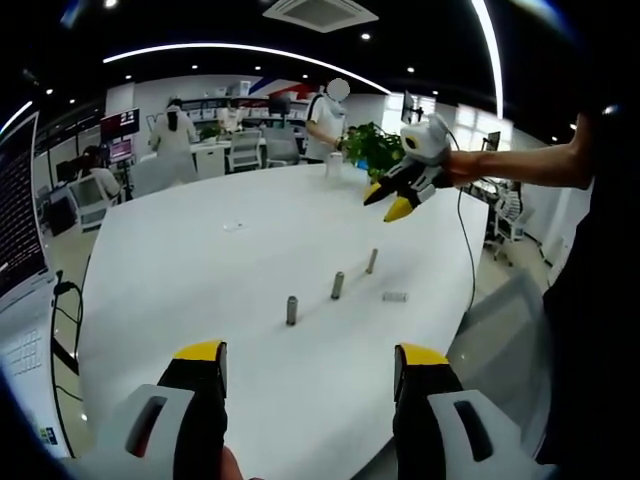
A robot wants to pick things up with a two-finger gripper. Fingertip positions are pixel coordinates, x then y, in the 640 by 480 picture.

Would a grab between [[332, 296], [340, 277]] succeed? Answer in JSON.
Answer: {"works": true}

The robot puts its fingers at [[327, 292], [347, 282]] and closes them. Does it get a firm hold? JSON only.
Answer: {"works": true}

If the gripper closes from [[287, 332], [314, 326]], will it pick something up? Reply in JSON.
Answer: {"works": false, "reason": "misses"}

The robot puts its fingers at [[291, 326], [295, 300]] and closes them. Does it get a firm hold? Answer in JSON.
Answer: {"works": true}

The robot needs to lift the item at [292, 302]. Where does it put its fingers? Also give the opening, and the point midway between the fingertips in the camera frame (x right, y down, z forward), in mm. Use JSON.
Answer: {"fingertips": [[284, 302], [301, 323]], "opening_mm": 48, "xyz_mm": [-33, 94, 308]}

